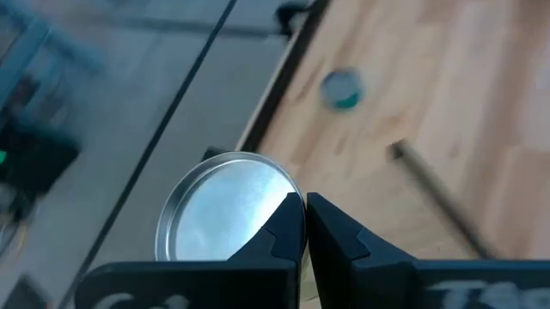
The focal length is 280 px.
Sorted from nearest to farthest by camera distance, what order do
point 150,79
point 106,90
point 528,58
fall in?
point 528,58, point 150,79, point 106,90

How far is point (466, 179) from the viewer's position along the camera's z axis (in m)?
0.368

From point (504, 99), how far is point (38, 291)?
268.1 centimetres

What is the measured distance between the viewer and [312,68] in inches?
21.34

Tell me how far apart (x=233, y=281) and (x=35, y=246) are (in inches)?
111.86

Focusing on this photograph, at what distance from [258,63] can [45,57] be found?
222.9 centimetres

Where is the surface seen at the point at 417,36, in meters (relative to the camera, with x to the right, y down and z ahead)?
(0.240, -0.208, 0.476)

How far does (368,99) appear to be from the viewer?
1.540ft

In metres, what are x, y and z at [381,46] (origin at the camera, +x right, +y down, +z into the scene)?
(0.185, -0.198, 0.496)

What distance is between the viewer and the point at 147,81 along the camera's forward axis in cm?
238.3

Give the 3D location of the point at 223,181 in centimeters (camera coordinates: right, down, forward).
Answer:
(-2.6, 1.1, 13.1)

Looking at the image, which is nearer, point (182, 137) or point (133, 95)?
point (182, 137)

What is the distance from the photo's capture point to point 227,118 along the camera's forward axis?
1847 mm

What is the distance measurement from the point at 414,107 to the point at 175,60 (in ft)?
7.542

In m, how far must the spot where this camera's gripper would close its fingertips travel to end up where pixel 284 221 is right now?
0.031

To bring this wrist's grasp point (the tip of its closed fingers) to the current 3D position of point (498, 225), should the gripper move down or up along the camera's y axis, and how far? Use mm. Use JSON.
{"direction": "down", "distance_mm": 64}

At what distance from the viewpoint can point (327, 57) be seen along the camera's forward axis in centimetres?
53.6

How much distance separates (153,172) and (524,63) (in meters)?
1.985

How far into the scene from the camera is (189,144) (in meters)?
1.901

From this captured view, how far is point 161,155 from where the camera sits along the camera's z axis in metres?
1.973

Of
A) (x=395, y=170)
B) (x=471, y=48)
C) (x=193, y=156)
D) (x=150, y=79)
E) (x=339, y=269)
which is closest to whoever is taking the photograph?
(x=339, y=269)

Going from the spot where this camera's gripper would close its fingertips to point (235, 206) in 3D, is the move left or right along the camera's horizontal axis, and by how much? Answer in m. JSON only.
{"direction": "left", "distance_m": 0.029}

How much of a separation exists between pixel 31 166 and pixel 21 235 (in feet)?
1.859

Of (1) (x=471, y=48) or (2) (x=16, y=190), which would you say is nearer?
(1) (x=471, y=48)

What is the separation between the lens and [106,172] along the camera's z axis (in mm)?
2149

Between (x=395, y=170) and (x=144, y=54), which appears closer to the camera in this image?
(x=395, y=170)

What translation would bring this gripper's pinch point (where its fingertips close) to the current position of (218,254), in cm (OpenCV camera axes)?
(-3.6, 2.3, 1.1)
